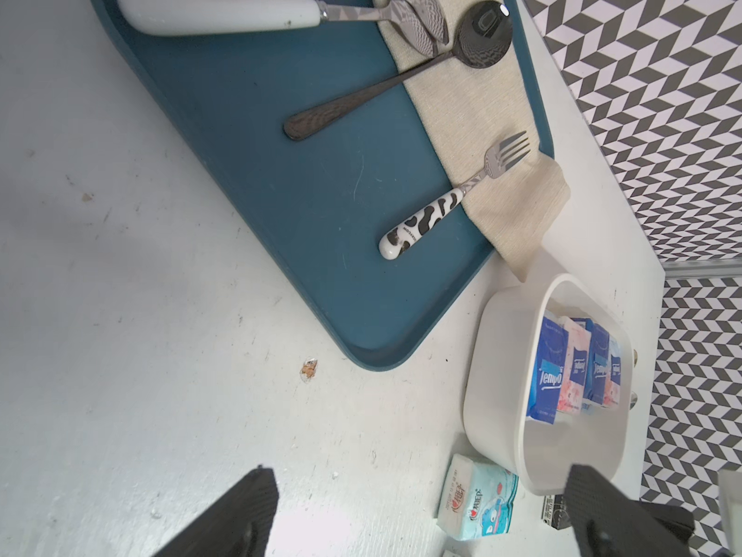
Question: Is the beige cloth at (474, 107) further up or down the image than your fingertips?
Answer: Up.

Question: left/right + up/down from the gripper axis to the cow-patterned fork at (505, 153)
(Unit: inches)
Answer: Right: 3.7in; up: 2.6in.

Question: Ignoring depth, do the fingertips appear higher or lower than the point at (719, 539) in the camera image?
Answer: Higher.

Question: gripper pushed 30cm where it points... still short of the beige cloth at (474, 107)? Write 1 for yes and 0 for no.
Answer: 0

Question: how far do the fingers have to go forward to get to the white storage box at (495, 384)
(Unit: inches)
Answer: 5.1in.

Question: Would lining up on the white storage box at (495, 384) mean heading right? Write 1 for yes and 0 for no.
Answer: 1

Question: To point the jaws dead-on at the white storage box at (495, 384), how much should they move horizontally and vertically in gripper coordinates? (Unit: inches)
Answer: Right: 3.0in; down: 3.3in.

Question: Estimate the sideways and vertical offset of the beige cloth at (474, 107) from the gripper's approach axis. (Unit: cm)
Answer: Right: 6.1cm; up: 10.0cm.

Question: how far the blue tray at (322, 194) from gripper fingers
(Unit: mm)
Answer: 148mm.

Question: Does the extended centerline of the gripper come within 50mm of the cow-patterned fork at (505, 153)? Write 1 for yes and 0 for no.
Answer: 0

